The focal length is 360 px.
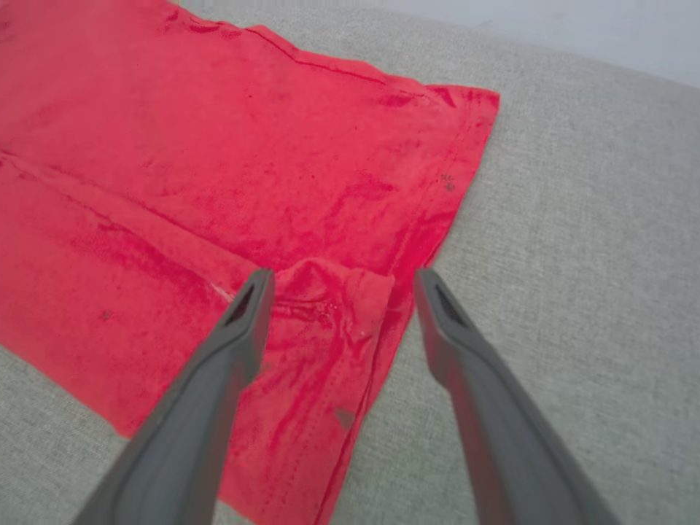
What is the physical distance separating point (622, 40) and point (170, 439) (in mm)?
534

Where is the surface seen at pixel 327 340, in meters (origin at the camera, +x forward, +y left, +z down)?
(0.152, 0.010, 0.033)

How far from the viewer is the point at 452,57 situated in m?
0.249

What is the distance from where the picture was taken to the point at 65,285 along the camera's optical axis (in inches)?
6.21

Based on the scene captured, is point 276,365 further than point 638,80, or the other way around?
point 638,80

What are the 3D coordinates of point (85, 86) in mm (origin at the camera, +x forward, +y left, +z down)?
(224, 174, -116)

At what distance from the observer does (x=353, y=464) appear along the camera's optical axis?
0.140 metres

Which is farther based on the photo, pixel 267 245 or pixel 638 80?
pixel 638 80

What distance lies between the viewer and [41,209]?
175mm

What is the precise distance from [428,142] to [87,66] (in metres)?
0.236

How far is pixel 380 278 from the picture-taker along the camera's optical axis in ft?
0.527

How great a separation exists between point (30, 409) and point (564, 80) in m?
0.352

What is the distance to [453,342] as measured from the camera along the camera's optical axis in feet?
0.272

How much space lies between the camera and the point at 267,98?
219 mm

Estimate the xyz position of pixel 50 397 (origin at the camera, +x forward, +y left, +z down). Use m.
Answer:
(0.146, 0.128, 0.058)

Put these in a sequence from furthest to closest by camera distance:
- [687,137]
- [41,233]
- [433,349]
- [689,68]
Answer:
[689,68]
[687,137]
[41,233]
[433,349]

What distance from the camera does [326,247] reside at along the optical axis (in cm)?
17.2

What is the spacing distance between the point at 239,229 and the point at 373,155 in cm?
8.4

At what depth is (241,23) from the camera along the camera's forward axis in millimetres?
263

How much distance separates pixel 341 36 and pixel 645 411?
0.284 meters

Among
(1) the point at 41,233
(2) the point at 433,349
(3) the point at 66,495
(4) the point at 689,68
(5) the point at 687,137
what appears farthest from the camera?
(4) the point at 689,68

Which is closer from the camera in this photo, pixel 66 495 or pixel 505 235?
pixel 66 495

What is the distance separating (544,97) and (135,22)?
298 mm
